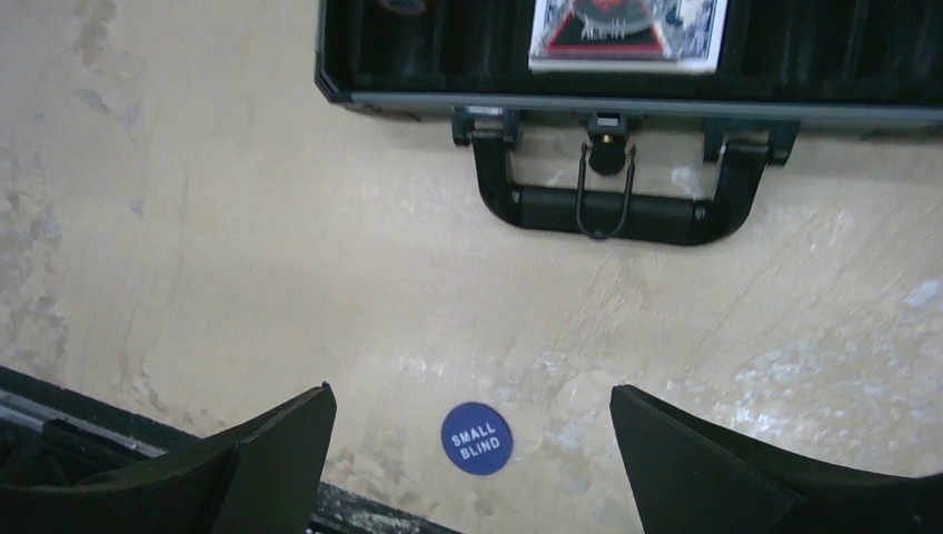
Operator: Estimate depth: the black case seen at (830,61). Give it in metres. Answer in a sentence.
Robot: The z-distance from the camera to the black case seen at (830,61) is 0.212 m.
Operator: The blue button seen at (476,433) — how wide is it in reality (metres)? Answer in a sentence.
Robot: The span of the blue button seen at (476,433) from edge to edge is 0.048 m.
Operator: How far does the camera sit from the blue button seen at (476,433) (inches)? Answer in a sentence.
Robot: From where the picture was taken, the blue button seen at (476,433) is about 12.2 in away.
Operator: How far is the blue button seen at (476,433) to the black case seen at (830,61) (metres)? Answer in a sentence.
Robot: Between the blue button seen at (476,433) and the black case seen at (830,61), the distance is 0.270 m.
